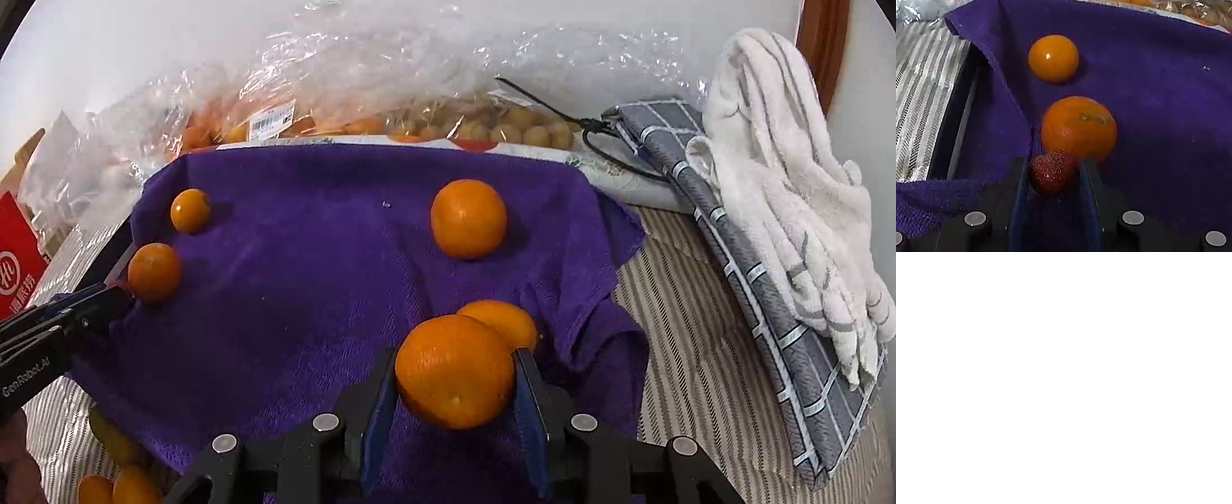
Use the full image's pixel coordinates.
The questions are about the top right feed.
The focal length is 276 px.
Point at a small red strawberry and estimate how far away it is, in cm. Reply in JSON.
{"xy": [1052, 173], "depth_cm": 11.4}
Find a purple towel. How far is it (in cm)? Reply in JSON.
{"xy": [1169, 143], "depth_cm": 17.0}
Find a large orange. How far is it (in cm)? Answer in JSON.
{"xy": [1078, 128], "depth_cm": 13.5}
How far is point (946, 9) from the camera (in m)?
0.217
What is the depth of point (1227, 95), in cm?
21.4
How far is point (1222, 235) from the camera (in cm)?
6.4
